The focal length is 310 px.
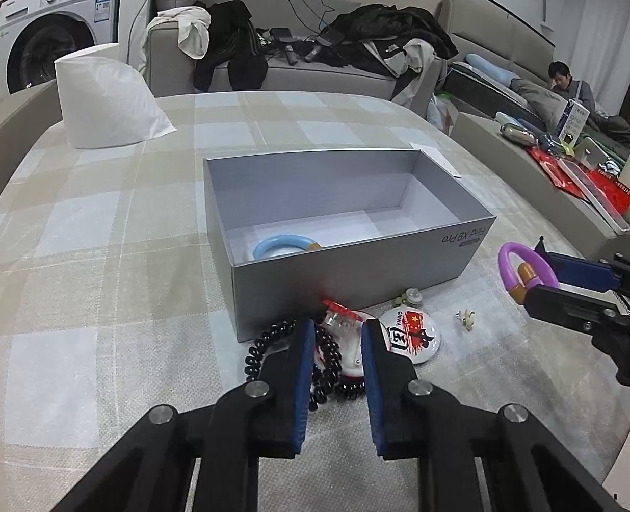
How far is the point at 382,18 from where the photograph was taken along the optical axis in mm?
1158

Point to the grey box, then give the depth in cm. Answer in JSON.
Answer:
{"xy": [350, 270], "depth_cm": 16.1}

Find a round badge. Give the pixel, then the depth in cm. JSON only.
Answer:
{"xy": [412, 336], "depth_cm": 18.1}

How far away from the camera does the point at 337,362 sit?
0.154m

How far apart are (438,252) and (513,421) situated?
14.1 centimetres

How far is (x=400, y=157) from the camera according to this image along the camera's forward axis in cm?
24.5

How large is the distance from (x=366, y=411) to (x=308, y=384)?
0.273 feet

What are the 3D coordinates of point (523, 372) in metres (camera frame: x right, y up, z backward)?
(0.147, -0.084, -0.177)

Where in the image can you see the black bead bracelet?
(331, 361)

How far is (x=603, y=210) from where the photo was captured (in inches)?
11.77

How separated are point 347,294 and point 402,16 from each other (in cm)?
158.3

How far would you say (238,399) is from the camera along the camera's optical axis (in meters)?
0.074

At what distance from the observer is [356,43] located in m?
1.224

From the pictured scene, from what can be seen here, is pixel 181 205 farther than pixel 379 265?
Yes

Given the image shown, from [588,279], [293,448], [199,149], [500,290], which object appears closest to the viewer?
[293,448]

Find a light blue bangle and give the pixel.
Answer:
(283,248)

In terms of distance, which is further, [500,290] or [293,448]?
[500,290]

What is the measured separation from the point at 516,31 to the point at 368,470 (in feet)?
10.008

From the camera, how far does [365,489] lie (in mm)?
118

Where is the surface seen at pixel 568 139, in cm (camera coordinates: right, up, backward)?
(51.4, 24.0, -45.4)

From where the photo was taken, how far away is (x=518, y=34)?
5.745 ft
